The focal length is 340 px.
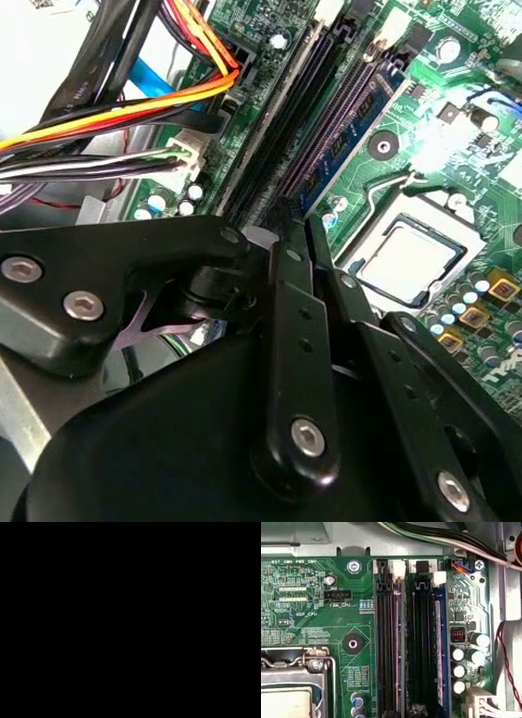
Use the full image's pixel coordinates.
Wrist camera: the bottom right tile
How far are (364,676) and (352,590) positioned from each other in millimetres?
49

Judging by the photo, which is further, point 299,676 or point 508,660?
point 508,660

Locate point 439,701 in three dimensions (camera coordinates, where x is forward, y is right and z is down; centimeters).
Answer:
(18.1, 2.5, 4.2)

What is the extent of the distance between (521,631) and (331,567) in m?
0.12

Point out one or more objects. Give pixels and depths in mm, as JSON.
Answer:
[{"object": "processor socket", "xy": [284, 716], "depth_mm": 185}]

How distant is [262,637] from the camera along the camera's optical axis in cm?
18.7

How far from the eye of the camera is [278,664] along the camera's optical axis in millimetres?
185

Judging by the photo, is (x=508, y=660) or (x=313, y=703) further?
(x=508, y=660)

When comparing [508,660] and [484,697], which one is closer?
[484,697]

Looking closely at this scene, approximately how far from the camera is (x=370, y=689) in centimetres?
19.5

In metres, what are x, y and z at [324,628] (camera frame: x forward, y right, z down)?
(0.191, -0.038, 0.005)

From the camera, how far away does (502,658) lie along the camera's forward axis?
21.2 cm

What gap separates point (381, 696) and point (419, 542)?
9.2 cm

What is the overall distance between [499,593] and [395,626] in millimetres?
76

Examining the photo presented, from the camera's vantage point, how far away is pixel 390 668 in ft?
0.62

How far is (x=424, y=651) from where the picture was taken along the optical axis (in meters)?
0.18

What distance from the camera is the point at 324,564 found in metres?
0.19

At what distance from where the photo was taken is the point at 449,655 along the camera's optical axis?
17.1 centimetres
